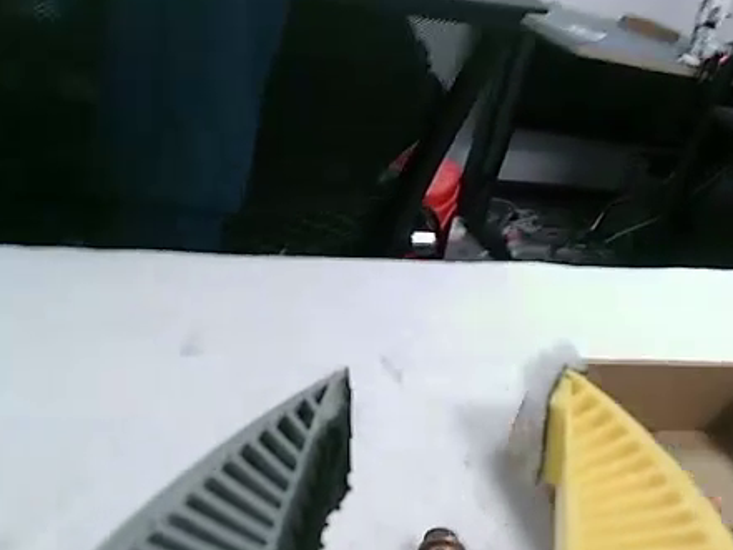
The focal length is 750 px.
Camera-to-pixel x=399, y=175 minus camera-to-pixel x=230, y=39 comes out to 19.3 cm.
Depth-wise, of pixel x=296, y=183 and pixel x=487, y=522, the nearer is pixel x=487, y=522.
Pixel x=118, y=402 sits 32.9 cm from the camera.
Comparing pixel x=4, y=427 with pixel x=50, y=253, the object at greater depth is pixel x=50, y=253.
